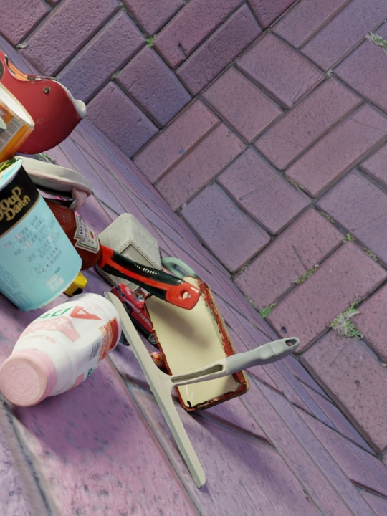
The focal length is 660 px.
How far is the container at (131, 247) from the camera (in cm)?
107.4
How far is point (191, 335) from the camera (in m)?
0.84
